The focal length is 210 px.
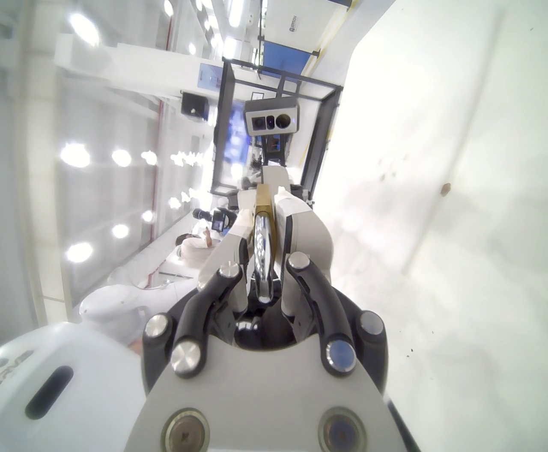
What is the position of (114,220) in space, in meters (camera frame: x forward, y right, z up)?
(4.418, -3.501, -0.016)

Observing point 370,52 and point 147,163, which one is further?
point 147,163

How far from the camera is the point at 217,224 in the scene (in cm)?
266.6

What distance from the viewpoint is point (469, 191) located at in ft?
0.61

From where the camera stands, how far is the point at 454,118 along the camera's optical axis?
211 millimetres

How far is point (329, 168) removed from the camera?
1.864 feet

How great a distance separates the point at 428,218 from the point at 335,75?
9.626 feet

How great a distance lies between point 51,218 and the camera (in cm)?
325.5

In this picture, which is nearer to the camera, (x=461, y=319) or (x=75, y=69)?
(x=461, y=319)

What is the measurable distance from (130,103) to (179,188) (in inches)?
92.74

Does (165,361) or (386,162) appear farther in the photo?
(386,162)

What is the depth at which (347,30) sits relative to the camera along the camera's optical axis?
226.4 cm

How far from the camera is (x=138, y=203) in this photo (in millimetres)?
4959

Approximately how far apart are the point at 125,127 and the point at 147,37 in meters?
1.78

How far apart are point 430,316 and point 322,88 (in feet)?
4.58

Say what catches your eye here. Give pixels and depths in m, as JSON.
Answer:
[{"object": "lock", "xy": [264, 204], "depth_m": 0.120}, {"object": "silver shackle", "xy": [263, 257], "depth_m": 0.116}]

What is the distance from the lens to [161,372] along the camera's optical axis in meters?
0.06

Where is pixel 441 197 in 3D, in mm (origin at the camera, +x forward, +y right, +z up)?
(214, 181, 24)
